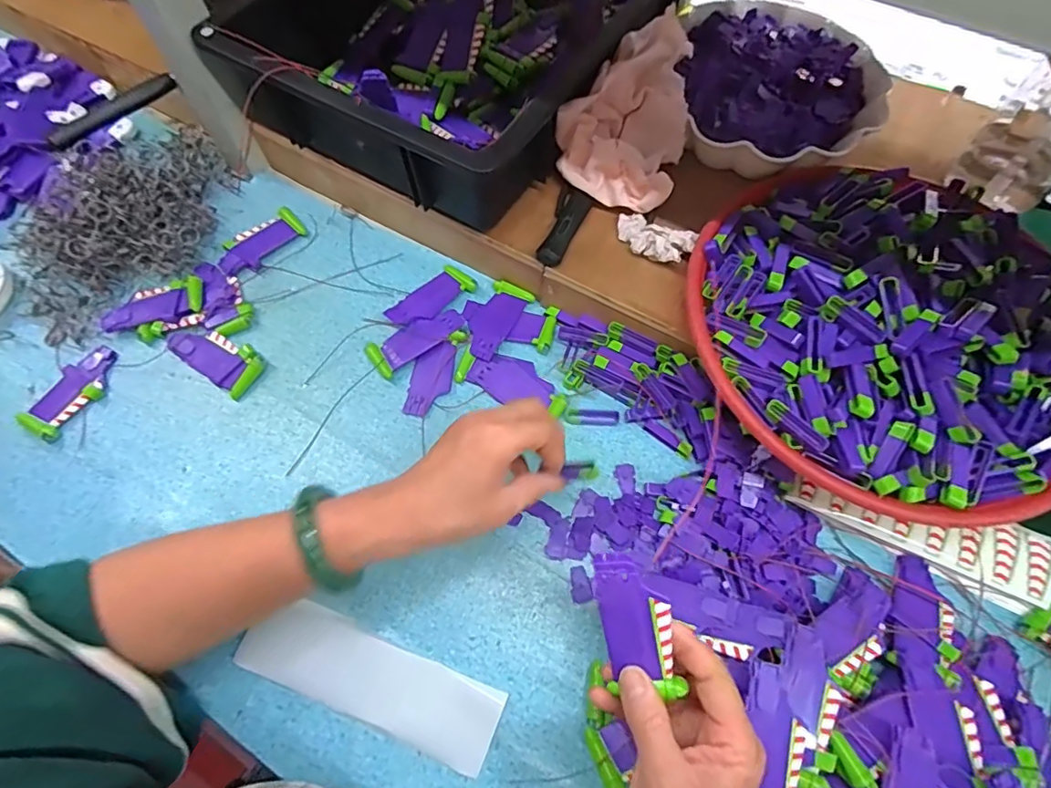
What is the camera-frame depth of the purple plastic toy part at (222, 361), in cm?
48.4
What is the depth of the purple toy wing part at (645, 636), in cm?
28.8
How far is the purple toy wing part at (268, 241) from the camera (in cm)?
53.7
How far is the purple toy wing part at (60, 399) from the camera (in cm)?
46.7
